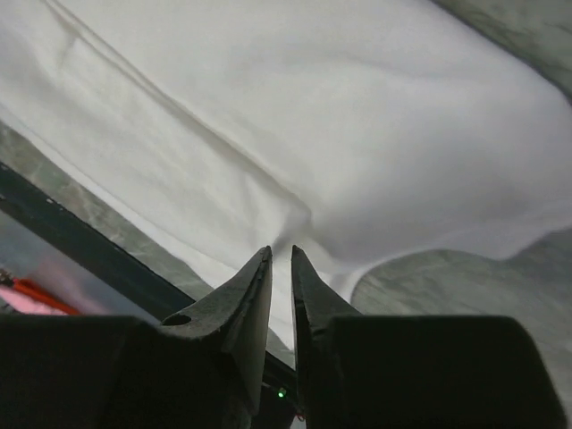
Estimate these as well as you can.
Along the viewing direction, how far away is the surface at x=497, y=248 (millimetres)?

Around 137 mm

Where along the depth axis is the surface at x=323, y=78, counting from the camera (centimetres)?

Around 12.0 cm

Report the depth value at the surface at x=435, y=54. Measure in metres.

Around 0.101 m

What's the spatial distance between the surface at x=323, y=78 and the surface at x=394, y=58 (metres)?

Around 0.025 m

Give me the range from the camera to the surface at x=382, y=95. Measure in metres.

Around 0.115 m

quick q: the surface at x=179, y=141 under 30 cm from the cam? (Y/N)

Y

